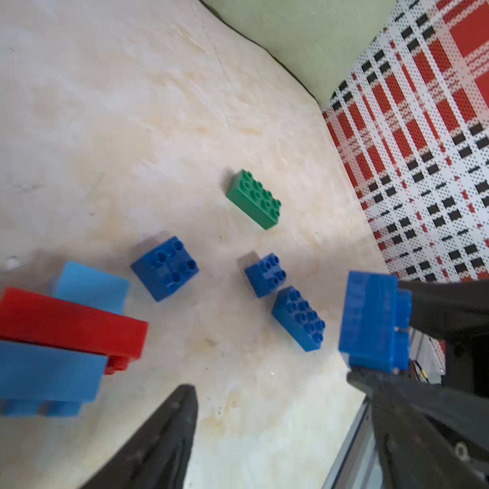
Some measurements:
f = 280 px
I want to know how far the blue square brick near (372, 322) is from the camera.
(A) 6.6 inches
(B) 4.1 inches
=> (B) 4.1 inches
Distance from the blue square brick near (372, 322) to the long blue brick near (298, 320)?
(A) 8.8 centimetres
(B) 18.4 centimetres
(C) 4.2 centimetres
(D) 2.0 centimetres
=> (B) 18.4 centimetres
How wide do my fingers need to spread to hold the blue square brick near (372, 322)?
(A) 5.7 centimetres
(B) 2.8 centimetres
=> (B) 2.8 centimetres
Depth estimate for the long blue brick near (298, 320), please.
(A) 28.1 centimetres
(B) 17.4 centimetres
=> (A) 28.1 centimetres
